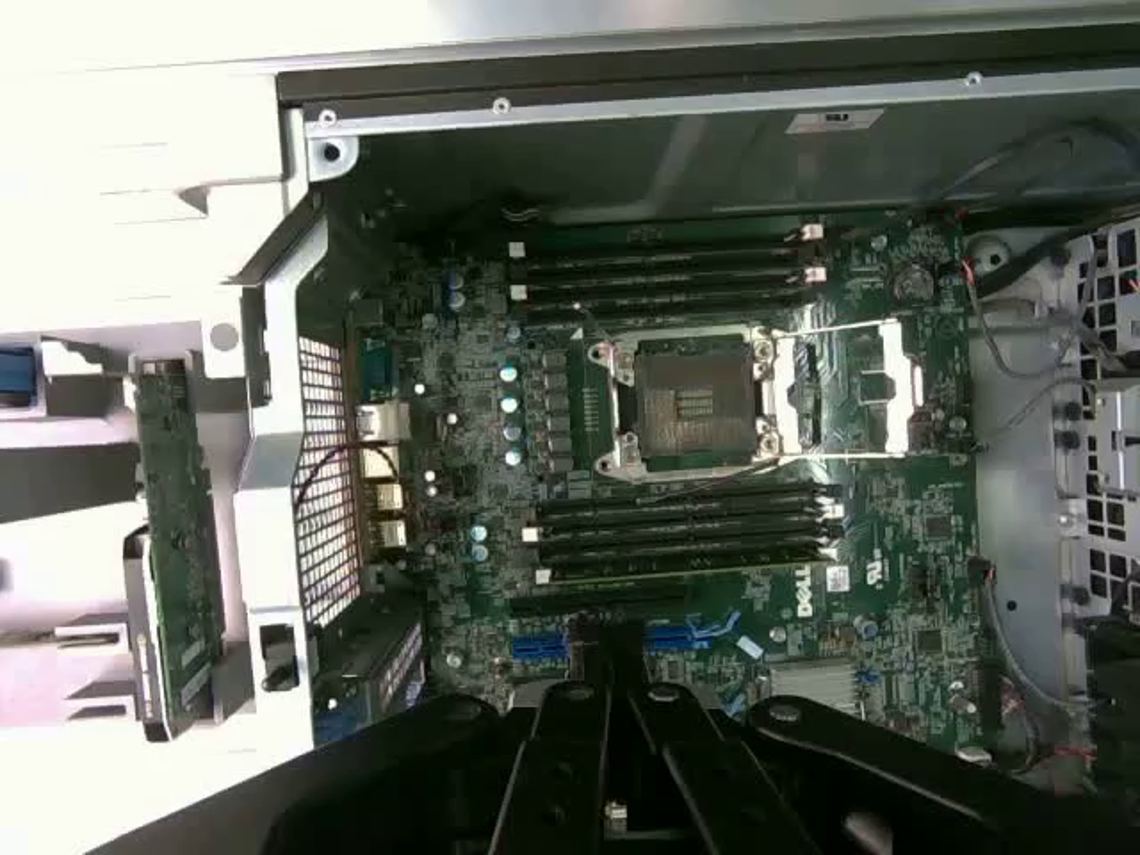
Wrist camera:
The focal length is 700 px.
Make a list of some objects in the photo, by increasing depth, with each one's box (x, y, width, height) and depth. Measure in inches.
- green RAM module: [125, 360, 99, 381]; 11.7 in
- green motherboard: [349, 217, 636, 533]; 13.7 in

